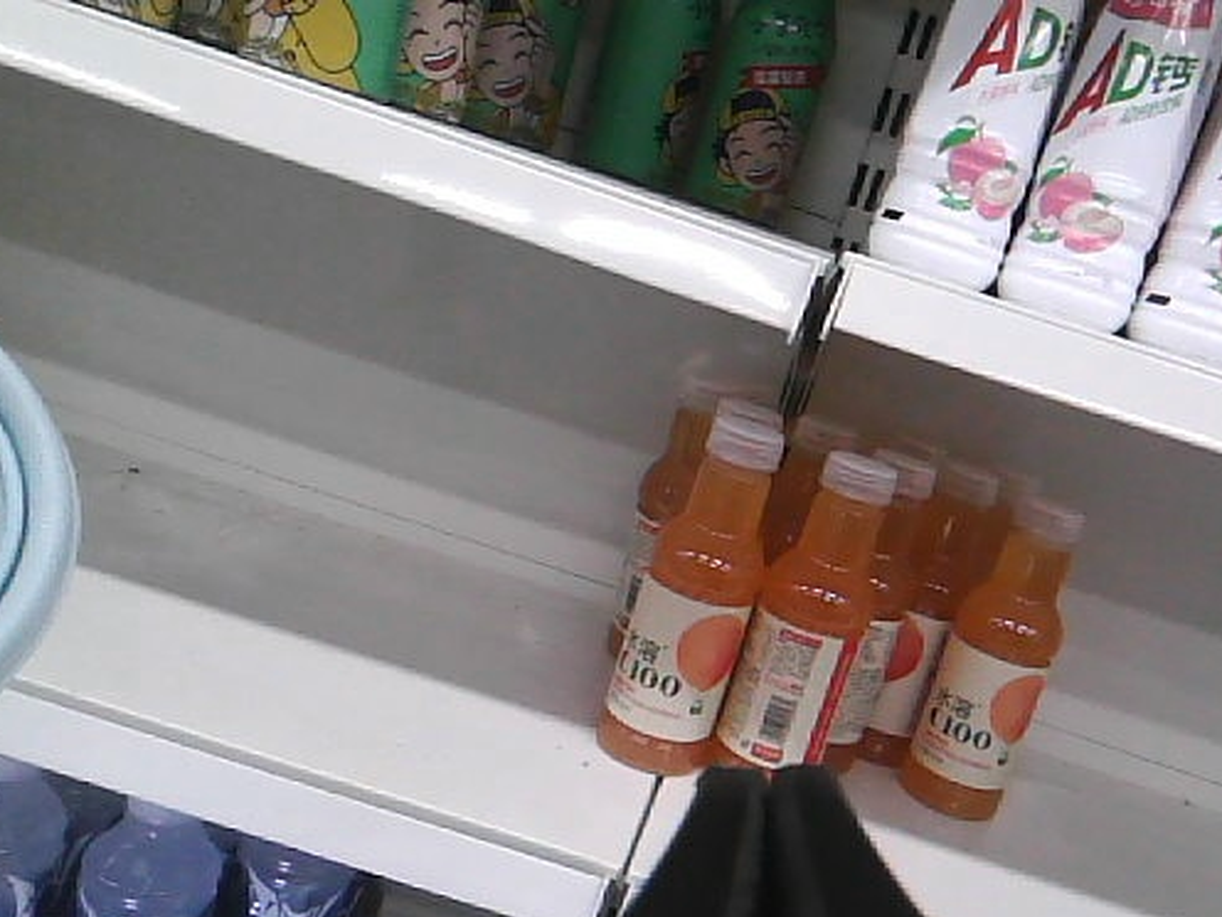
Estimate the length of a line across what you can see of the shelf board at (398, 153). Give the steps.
True size: about 3.0 cm
Opposite edges: (386, 192), (411, 117)
Size in the image = sqrt((411 - 386)^2 + (192 - 117)^2) = 79 px
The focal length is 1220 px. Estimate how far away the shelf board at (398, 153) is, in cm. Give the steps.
Distance = focal length * true size / size in the image = 1220 * 3.0 / 79 = 46.3 cm
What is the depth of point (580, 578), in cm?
88.0
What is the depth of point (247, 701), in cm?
60.8
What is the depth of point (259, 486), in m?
0.88
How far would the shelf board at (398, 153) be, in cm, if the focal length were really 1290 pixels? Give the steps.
Distance = focal length * true size / size in the image = 1290 * 3.0 / 79 = 49.0 cm
